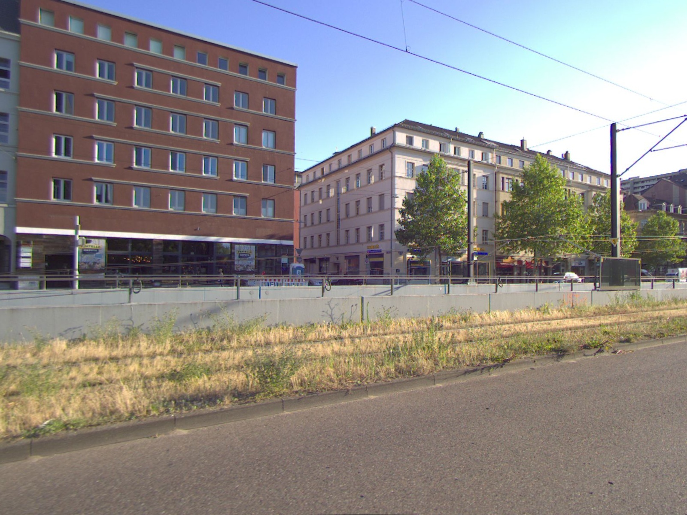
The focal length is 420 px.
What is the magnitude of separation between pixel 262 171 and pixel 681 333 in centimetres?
3577

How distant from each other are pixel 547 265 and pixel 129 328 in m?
61.8

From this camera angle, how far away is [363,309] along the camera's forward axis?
34.2 ft

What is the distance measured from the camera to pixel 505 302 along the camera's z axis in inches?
512

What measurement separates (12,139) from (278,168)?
64.0 ft

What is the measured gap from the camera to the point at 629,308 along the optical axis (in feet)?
43.7

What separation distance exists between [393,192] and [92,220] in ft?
93.4

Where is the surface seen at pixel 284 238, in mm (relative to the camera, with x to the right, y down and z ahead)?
(-5519, -1721, 40570)

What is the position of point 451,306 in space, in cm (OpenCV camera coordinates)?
(300, 129, 1147)

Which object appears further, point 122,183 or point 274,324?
point 122,183

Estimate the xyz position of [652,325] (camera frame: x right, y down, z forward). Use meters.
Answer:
(7.05, 1.50, 9.24)

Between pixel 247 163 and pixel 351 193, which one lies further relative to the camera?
pixel 351 193

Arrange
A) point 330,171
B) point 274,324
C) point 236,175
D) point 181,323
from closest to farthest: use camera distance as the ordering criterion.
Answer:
point 181,323, point 274,324, point 236,175, point 330,171

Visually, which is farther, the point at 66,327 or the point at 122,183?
the point at 122,183

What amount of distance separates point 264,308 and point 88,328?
3155 millimetres

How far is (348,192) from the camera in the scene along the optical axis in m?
55.6

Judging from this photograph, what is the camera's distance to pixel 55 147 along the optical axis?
32.5m

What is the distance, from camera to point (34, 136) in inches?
1248

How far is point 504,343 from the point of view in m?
7.10

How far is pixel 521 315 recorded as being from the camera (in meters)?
11.4

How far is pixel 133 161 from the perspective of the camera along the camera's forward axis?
34.8 meters

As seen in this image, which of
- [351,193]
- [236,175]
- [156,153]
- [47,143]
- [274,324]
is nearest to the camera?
[274,324]

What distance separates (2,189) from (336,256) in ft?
118
